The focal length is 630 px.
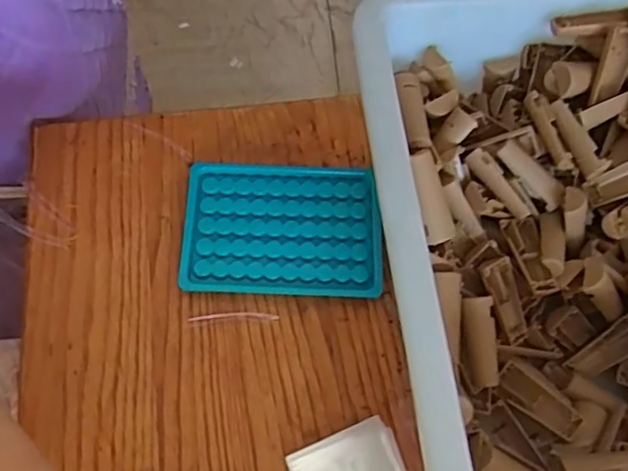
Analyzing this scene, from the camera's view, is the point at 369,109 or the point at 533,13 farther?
the point at 533,13

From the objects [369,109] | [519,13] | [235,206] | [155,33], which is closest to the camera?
[369,109]

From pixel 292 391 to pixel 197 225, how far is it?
4.99 inches

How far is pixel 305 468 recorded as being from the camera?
357mm

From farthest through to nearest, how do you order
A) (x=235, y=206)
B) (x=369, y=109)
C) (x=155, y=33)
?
1. (x=155, y=33)
2. (x=235, y=206)
3. (x=369, y=109)

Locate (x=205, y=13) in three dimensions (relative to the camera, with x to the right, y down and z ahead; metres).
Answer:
(-0.205, -0.421, 1.184)

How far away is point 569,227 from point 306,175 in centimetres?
17.3

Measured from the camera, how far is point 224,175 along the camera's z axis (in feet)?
1.45

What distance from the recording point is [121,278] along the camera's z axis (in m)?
0.41

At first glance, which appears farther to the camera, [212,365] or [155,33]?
[155,33]

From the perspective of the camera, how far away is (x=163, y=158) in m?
0.45

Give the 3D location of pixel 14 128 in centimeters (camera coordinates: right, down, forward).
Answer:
(-22.4, -8.1, 46.2)

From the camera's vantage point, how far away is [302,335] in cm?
40.6

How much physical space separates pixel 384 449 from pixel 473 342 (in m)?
0.08

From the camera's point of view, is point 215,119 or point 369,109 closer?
point 369,109

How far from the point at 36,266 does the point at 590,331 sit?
356 millimetres

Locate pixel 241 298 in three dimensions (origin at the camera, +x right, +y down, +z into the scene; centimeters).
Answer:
(-4.8, 4.1, 41.0)

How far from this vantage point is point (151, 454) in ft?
1.21

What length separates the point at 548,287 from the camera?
1.195ft

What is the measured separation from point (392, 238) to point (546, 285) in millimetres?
110

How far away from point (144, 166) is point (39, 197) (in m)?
0.08

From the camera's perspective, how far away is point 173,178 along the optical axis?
17.54 inches

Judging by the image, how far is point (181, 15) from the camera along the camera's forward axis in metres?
1.20
